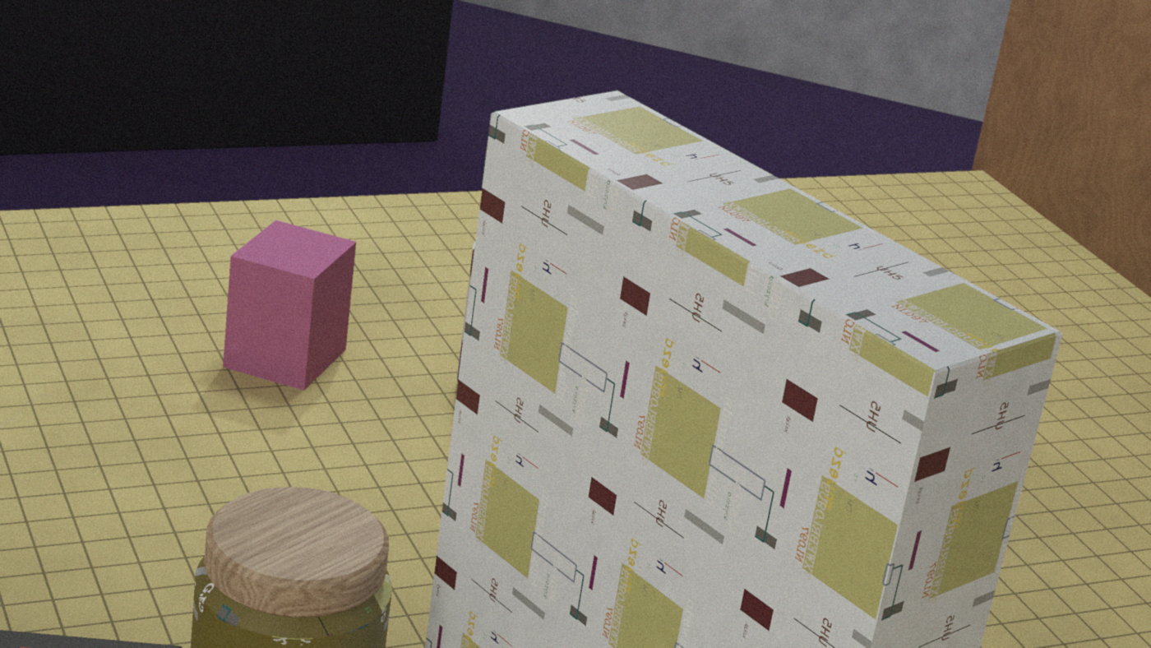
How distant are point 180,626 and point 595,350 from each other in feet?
0.995

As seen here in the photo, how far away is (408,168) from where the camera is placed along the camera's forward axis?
11.897ft

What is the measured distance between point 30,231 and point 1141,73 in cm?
66.6

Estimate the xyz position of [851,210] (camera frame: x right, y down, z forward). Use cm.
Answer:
(17.6, -7.2, 138.7)

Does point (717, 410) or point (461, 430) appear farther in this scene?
point (461, 430)

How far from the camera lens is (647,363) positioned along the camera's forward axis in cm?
65.2

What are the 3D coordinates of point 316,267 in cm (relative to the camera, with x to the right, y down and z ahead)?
(-12.8, -2.8, 106.7)

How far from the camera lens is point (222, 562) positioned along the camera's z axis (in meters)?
0.717

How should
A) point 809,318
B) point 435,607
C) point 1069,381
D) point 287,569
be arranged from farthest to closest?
point 1069,381
point 435,607
point 287,569
point 809,318

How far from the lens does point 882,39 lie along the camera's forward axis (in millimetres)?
4210

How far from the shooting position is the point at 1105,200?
4.470 feet

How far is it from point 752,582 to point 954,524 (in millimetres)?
65

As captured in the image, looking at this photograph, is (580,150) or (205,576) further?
(205,576)

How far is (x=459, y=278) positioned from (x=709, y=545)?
0.592 metres

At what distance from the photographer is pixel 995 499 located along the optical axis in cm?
61.1

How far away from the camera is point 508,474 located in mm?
718

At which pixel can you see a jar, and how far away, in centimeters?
(293, 574), 71.3 centimeters

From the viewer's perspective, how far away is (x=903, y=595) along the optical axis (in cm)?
60.1
